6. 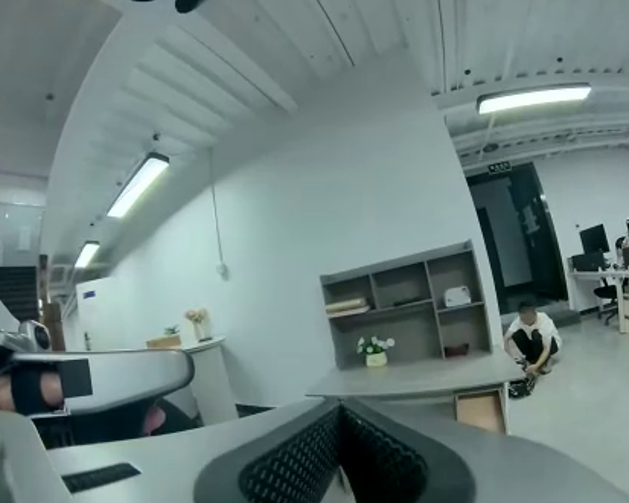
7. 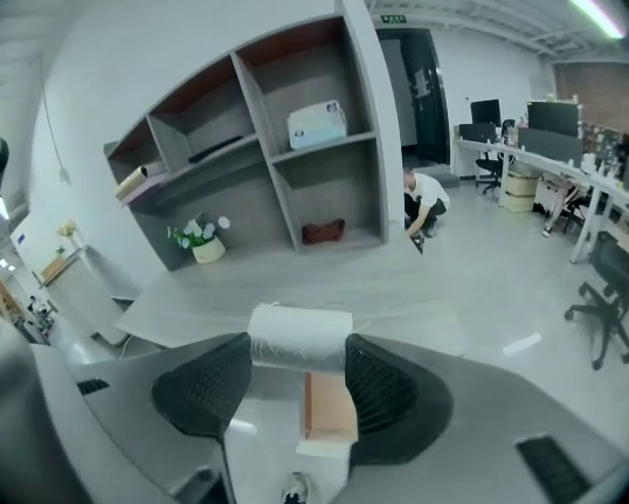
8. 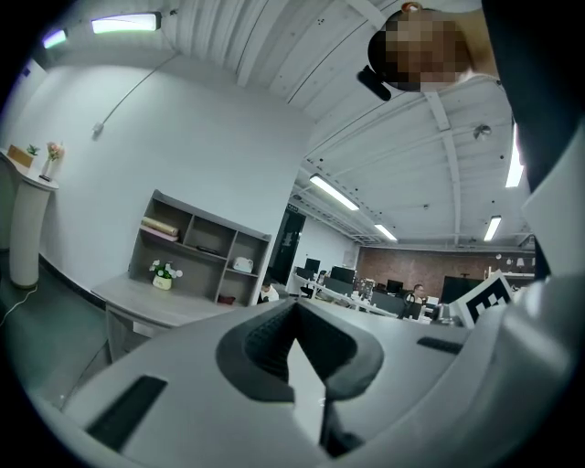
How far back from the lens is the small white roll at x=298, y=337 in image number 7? Relative to the camera, the small white roll at x=298, y=337 in image number 7 sits at a depth of 0.3 feet.
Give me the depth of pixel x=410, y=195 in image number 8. The z-distance from the camera to pixel x=410, y=195 in image number 8 is 7.1 feet.
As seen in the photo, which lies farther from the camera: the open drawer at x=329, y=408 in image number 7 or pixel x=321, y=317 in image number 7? Ranking the open drawer at x=329, y=408 in image number 7 and pixel x=321, y=317 in image number 7 by depth, the farther comes out as the open drawer at x=329, y=408 in image number 7.
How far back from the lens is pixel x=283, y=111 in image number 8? The range from the camera to pixel x=283, y=111 in image number 8 is 4.0 feet.
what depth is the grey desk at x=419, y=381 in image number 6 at From where the picture was taken, the grey desk at x=419, y=381 in image number 6 is about 2.8 feet away.
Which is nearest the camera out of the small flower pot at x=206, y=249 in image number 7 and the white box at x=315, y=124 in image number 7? Of the small flower pot at x=206, y=249 in image number 7 and the white box at x=315, y=124 in image number 7, the shallower in depth is the white box.
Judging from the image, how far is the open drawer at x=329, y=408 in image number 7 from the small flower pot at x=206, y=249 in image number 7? The open drawer at x=329, y=408 in image number 7 and the small flower pot at x=206, y=249 in image number 7 sit about 2.1 feet from each other.
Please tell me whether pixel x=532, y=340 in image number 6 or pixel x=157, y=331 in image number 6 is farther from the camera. When pixel x=532, y=340 in image number 6 and pixel x=157, y=331 in image number 6 are compared by camera distance, the farther is pixel x=157, y=331 in image number 6.
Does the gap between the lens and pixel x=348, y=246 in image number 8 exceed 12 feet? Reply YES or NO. YES.
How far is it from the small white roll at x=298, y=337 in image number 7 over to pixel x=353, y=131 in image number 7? Measured point to point, the small white roll at x=298, y=337 in image number 7 and pixel x=353, y=131 in image number 7 are 1.7 feet apart.
